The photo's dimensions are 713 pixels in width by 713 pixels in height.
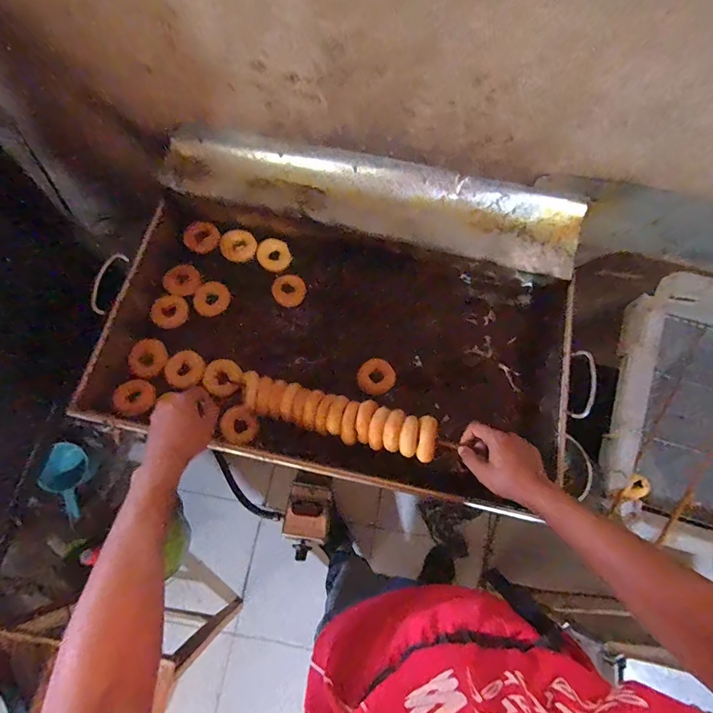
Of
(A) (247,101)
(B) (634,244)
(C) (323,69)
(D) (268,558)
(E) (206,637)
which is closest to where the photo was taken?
(C) (323,69)

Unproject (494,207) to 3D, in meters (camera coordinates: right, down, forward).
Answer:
(0.268, -0.290, 0.798)

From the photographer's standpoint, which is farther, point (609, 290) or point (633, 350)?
point (609, 290)

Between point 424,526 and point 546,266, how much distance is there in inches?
40.14

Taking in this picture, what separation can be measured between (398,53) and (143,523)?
0.70 metres

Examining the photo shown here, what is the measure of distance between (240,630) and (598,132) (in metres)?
1.58

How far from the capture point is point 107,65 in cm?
68.5

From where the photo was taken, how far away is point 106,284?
2.467ft

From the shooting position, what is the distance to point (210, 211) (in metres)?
0.85

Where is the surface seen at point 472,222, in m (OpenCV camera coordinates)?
(0.229, -0.266, 0.811)

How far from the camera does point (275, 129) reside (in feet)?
2.46

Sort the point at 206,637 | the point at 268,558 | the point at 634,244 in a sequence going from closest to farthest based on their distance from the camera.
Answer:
the point at 634,244 → the point at 206,637 → the point at 268,558

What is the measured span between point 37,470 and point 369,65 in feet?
3.99

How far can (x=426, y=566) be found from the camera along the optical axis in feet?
4.64

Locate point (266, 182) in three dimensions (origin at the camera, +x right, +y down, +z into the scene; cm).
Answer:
(-18.1, -34.8, 82.1)

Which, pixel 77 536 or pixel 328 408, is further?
pixel 77 536

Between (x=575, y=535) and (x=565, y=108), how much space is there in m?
0.61

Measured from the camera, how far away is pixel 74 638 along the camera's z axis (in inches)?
14.06

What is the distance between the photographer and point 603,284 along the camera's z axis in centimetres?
99.8

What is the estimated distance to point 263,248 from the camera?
868mm

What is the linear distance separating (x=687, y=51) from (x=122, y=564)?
913mm

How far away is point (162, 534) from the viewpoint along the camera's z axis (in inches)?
18.33

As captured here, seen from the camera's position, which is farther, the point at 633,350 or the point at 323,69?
the point at 633,350
